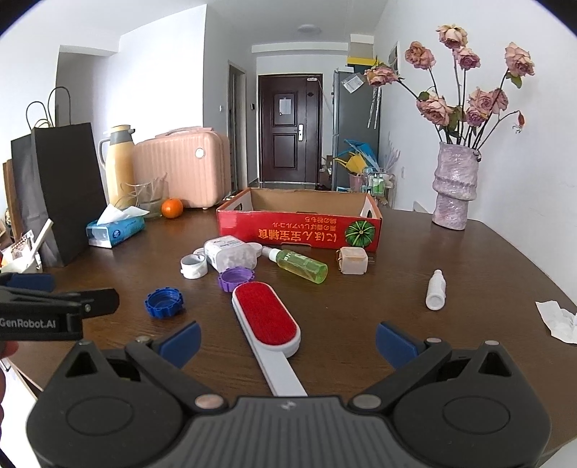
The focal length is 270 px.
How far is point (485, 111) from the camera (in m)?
0.43
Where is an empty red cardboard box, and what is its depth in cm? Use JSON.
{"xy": [299, 225], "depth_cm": 51.5}
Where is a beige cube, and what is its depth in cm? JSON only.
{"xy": [352, 260], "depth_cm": 42.9}
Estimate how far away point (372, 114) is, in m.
2.74
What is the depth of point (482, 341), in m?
0.28
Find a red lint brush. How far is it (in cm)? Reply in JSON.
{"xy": [267, 315], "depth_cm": 30.1}
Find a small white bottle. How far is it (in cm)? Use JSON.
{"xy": [435, 290], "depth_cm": 34.8}
